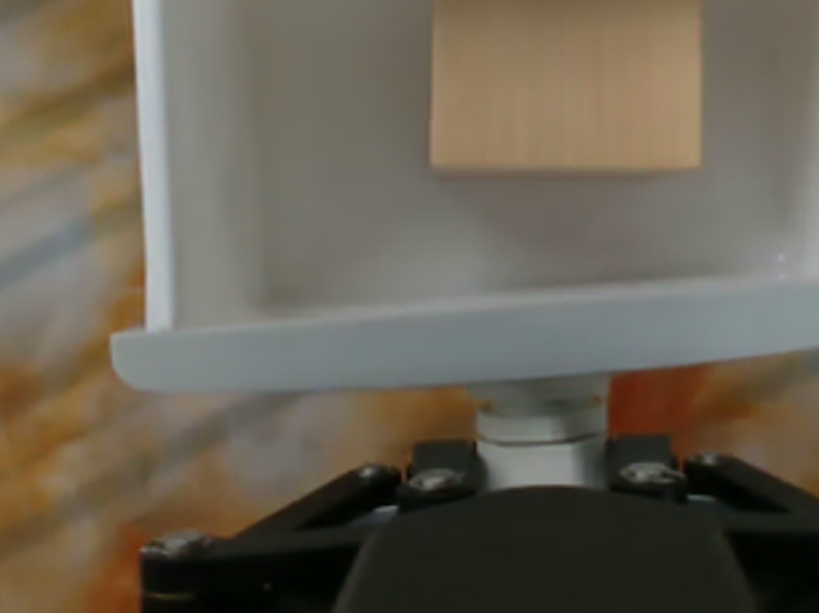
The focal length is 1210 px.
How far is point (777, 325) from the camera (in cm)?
22.5
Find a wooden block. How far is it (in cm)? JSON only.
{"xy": [563, 30], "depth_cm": 26.7}
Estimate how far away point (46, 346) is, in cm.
40.7
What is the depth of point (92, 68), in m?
0.413
